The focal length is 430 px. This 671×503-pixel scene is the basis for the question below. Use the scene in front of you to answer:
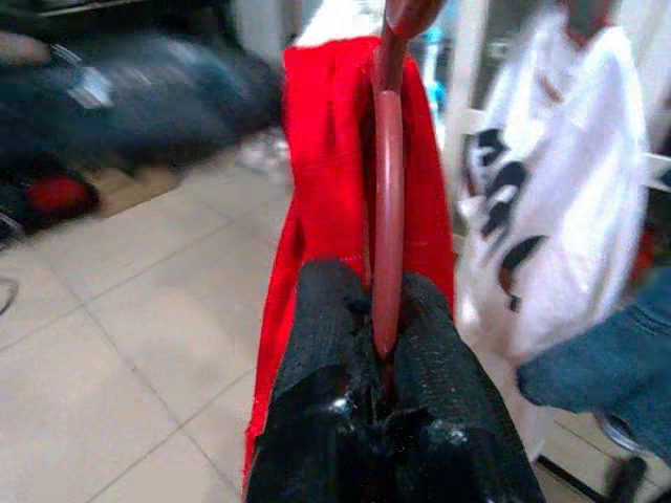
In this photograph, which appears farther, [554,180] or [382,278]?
[554,180]

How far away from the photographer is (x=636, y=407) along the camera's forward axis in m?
0.316

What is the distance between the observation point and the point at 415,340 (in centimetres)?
6.6

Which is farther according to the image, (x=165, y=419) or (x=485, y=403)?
(x=165, y=419)

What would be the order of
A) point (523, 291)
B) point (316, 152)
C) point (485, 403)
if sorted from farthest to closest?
point (523, 291) → point (316, 152) → point (485, 403)

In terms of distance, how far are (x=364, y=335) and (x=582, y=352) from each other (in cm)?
33.7

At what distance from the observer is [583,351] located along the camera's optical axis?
33.2 centimetres

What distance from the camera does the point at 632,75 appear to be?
31.0cm

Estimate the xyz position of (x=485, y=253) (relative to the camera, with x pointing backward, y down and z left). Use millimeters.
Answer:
(-513, 5, -189)

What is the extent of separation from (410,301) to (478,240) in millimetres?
492

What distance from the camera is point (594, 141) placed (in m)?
0.341

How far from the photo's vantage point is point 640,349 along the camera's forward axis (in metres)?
0.296

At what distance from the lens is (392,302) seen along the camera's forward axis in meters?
0.070

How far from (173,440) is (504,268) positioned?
2.471 ft

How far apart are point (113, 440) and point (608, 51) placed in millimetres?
1023

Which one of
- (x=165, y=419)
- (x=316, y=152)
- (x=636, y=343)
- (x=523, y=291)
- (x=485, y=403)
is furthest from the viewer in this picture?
(x=165, y=419)

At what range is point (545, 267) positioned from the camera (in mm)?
379

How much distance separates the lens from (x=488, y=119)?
0.530m

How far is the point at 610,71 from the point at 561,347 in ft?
0.735

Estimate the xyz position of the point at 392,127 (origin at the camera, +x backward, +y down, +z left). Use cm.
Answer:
(-8.5, -2.4, -1.2)

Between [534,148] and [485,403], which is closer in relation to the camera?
[485,403]

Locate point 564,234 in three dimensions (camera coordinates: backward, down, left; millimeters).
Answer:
(-362, -13, -202)

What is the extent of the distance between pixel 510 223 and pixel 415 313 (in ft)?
1.438
